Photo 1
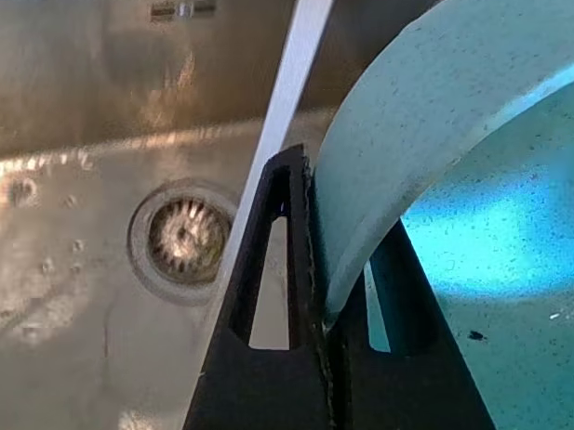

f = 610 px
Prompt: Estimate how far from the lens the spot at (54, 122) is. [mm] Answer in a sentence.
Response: Measured from the camera, the spot at (54, 122) is 480 mm away.

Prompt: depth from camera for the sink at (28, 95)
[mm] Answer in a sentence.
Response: From where the picture was taken, the sink at (28, 95) is about 440 mm away.

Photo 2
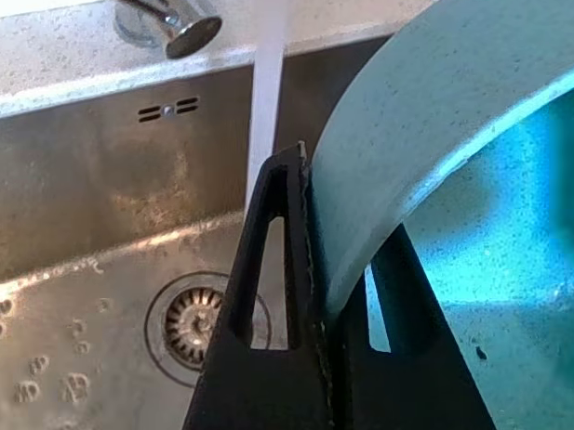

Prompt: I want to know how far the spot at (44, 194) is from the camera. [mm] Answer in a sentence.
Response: The distance between the lens and the spot at (44, 194) is 471 mm.

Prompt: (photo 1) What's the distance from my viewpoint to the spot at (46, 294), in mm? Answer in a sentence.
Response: Seen from the camera, the spot at (46, 294) lies at a depth of 481 mm.

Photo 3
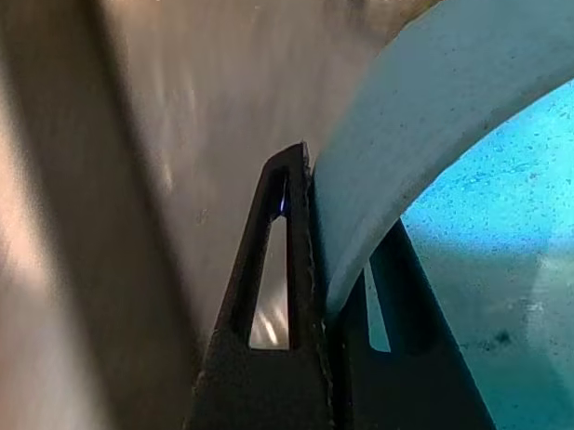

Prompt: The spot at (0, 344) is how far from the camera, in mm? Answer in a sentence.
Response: The depth at the spot at (0, 344) is 230 mm.

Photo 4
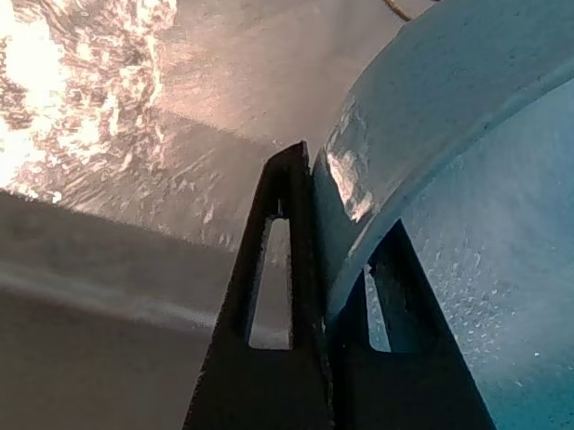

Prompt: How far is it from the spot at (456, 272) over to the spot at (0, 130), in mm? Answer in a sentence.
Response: The estimated distance from the spot at (0, 130) to the spot at (456, 272) is 214 mm.

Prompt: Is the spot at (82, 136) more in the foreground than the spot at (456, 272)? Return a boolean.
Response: false

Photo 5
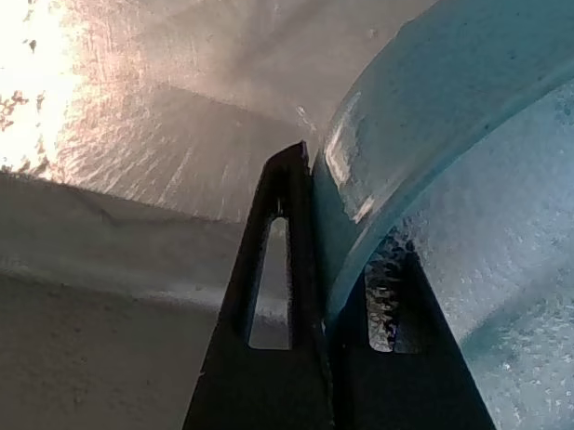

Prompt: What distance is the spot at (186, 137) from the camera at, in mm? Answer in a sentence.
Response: From the lens, the spot at (186, 137) is about 300 mm away.

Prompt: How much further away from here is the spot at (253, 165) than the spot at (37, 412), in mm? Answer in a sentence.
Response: The depth of the spot at (253, 165) exceeds that of the spot at (37, 412) by 80 mm.

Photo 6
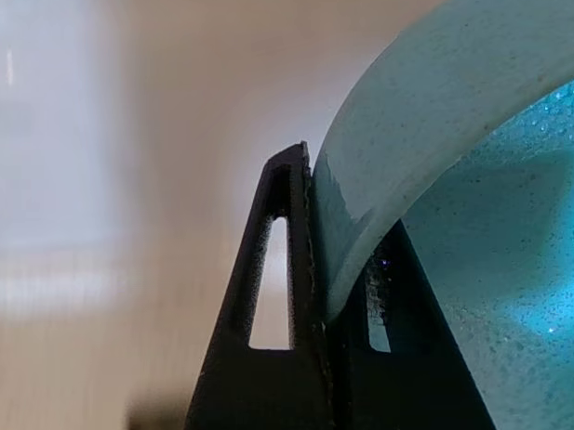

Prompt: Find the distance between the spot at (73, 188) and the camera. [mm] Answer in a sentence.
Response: The distance between the camera and the spot at (73, 188) comes out to 480 mm.

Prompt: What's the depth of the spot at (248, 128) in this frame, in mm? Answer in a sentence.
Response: The photo places the spot at (248, 128) at a depth of 478 mm.

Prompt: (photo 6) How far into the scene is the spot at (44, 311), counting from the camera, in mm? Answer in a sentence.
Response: The camera is separated from the spot at (44, 311) by 463 mm.

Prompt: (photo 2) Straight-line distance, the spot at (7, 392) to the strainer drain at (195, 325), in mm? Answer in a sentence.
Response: A straight line from the spot at (7, 392) to the strainer drain at (195, 325) would be 163 mm long.

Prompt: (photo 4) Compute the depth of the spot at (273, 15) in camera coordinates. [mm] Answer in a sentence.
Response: The distance from the camera to the spot at (273, 15) is 283 mm.

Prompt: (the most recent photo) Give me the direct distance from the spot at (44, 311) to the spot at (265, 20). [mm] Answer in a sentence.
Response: distance from the spot at (44, 311) to the spot at (265, 20) is roughly 278 mm

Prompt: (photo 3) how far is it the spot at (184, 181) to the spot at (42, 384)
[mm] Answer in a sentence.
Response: The Euclidean distance from the spot at (184, 181) to the spot at (42, 384) measures 237 mm.

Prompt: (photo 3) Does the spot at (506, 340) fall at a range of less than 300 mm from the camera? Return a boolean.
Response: true

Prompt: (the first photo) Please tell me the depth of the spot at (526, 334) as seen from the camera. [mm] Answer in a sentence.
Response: The photo places the spot at (526, 334) at a depth of 189 mm.

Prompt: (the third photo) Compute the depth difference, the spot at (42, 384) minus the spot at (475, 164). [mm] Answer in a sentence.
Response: Compared with the spot at (475, 164), the spot at (42, 384) is farther from the lens by 66 mm.

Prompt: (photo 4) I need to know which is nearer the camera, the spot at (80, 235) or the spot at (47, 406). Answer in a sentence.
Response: In the comparison between the spot at (80, 235) and the spot at (47, 406), the closer to the camera is the spot at (47, 406).

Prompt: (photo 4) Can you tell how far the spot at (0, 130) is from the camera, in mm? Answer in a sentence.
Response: The depth of the spot at (0, 130) is 275 mm.

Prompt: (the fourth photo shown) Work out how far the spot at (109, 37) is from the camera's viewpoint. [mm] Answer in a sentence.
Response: The estimated depth of the spot at (109, 37) from the camera is 269 mm.

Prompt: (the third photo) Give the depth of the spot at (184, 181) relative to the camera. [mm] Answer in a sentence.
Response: The spot at (184, 181) has a depth from the camera of 449 mm.

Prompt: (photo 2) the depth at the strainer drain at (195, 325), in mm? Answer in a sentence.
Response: The z-distance from the camera to the strainer drain at (195, 325) is 543 mm.

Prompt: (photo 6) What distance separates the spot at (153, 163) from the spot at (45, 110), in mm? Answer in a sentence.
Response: The spot at (153, 163) and the spot at (45, 110) sit about 93 mm from each other.

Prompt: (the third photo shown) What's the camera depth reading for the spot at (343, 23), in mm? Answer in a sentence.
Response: Relative to the camera, the spot at (343, 23) sits at a depth of 456 mm.

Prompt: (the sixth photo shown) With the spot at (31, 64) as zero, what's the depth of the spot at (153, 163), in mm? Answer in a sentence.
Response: The depth of the spot at (153, 163) exceeds that of the spot at (31, 64) by 70 mm.

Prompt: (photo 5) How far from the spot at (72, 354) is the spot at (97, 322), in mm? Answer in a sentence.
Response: The segment joining the spot at (97, 322) and the spot at (72, 354) has a length of 23 mm.

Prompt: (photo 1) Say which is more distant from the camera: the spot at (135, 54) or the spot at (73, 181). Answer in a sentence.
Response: Measured from the camera, the farther of the spot at (135, 54) and the spot at (73, 181) is the spot at (73, 181).

